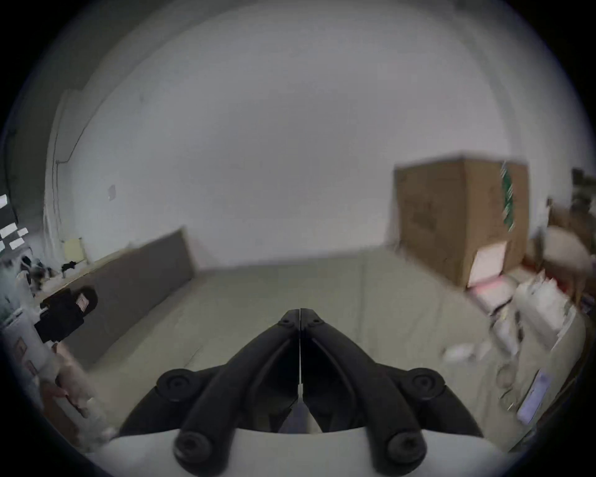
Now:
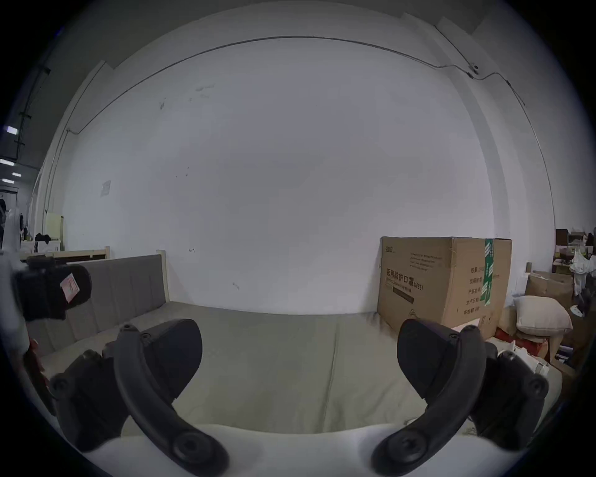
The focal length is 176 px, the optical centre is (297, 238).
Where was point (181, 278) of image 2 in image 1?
[205, 246]
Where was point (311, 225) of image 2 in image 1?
[320, 164]
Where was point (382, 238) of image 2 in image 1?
[395, 168]
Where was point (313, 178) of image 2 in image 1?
[312, 117]
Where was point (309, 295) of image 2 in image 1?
[331, 234]
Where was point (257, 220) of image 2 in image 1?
[265, 171]
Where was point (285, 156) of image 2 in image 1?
[278, 102]
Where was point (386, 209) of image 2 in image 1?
[394, 137]
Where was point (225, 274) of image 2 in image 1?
[245, 231]
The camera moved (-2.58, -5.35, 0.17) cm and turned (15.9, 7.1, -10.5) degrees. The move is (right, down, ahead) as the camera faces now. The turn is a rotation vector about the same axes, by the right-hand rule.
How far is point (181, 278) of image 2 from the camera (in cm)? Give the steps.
Match in image 1: (205, 246)
Lens distortion: too large to triangulate
Depth ~ 107.8 cm
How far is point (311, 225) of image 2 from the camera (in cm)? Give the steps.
Match in image 1: (320, 164)
Lens distortion: small
Without the rotation = (320, 164) rotated by (-15.9, -7.1, 10.5) degrees = (305, 220)
Parallax in x = 305 - 311 = -6 px, too small to triangulate
Depth ~ 106.1 cm
